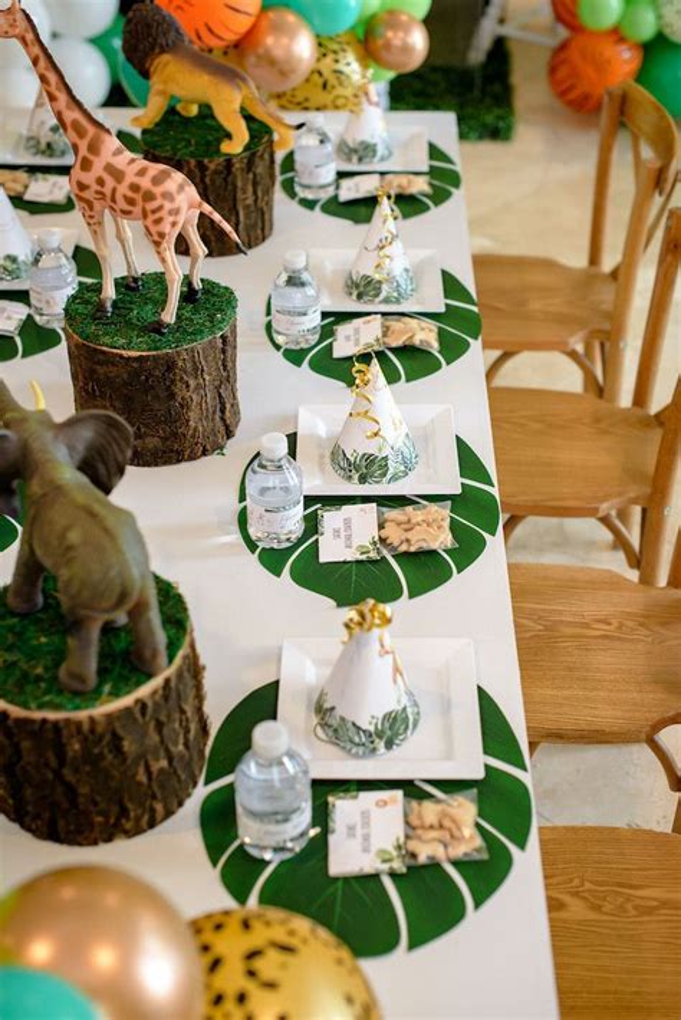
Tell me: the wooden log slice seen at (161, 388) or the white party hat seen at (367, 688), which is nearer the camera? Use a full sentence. Of the two, the wooden log slice seen at (161, 388) and the white party hat seen at (367, 688), the one nearest the camera is the white party hat.
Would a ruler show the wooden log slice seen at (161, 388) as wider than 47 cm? no
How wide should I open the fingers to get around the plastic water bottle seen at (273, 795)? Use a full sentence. The estimated width of the plastic water bottle seen at (273, 795) is 7 cm.
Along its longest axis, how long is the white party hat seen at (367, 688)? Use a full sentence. Based on the photo, the length of the white party hat seen at (367, 688) is estimated at 15 cm.
